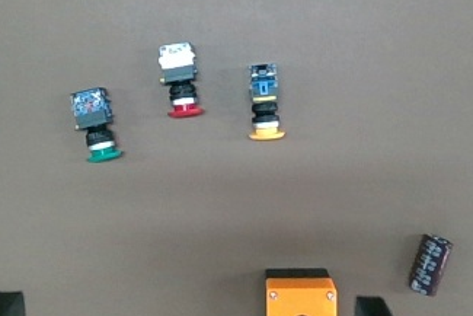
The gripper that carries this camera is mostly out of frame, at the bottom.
> Fingertips: closer than 27 centimeters to the orange box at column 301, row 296?
no
